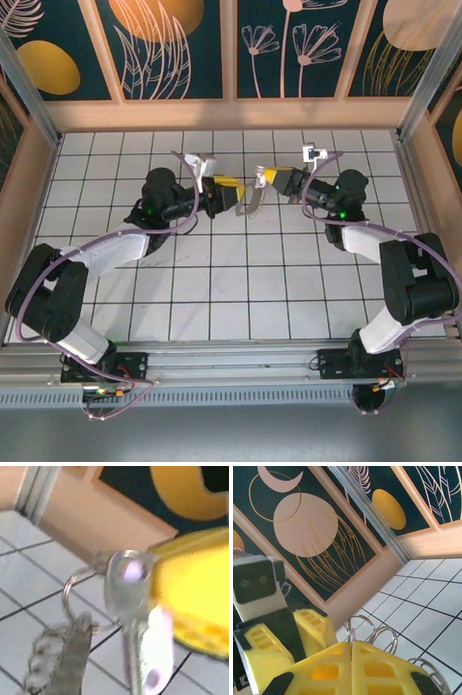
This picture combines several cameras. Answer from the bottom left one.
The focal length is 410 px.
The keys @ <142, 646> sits 133 millimetres from the camera.
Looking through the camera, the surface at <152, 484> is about 704 millimetres away.
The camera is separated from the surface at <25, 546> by 659 millimetres.
